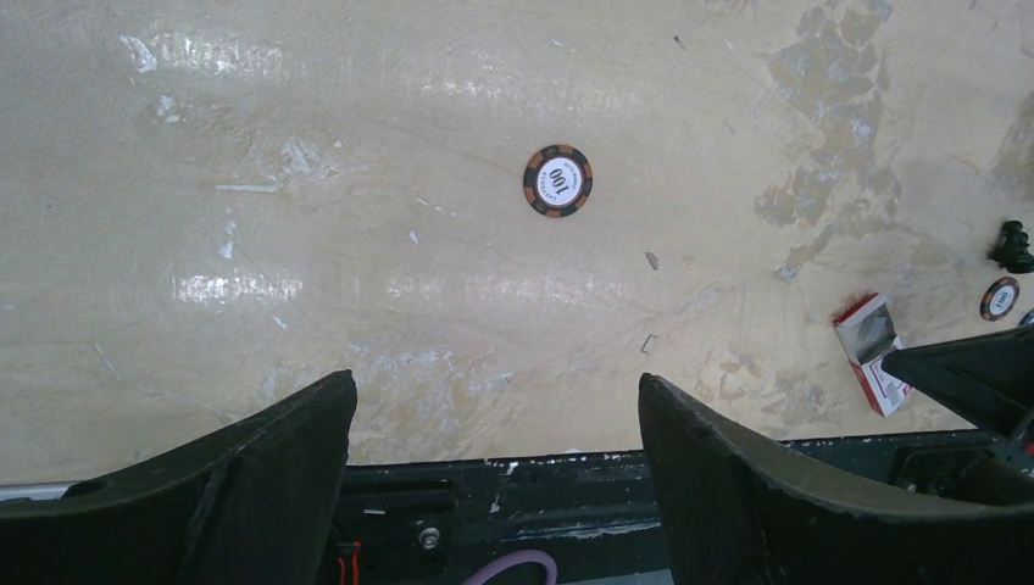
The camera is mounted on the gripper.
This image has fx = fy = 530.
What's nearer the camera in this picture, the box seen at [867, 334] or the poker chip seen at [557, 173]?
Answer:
the poker chip
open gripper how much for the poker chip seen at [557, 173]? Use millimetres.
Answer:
40 millimetres
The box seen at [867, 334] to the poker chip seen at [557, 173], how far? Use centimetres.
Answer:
29.4 centimetres
